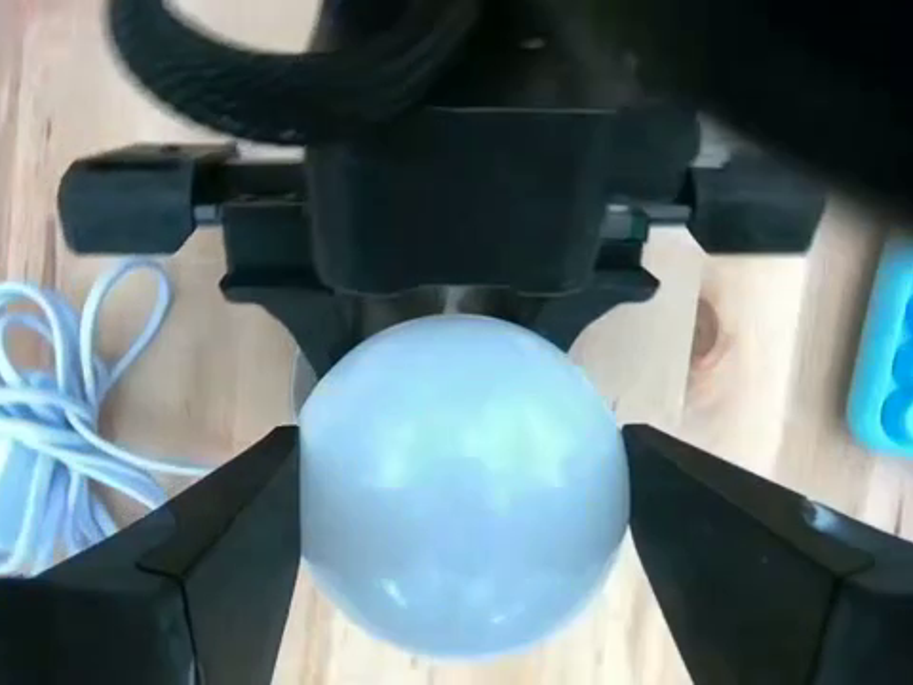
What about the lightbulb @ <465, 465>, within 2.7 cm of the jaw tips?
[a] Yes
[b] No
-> a
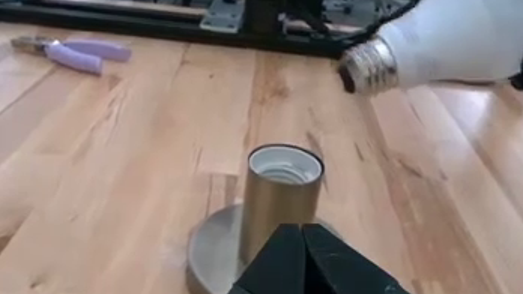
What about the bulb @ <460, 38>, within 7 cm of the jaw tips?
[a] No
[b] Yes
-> a
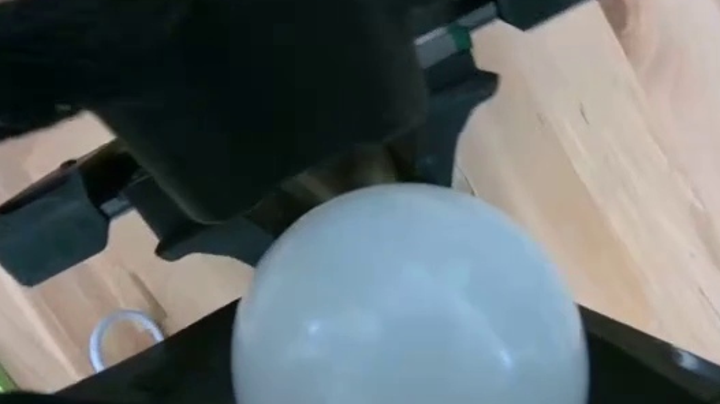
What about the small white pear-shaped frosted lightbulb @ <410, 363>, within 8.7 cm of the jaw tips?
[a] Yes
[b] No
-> a
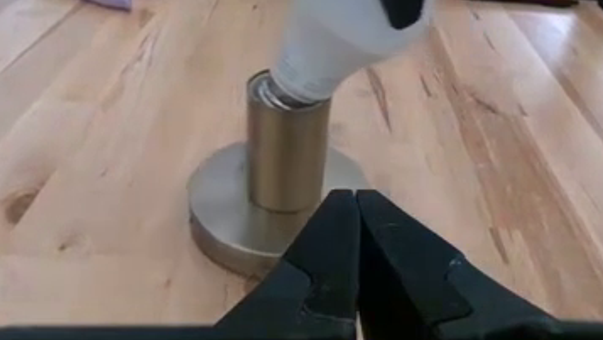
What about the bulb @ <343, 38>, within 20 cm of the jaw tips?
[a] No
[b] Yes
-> b
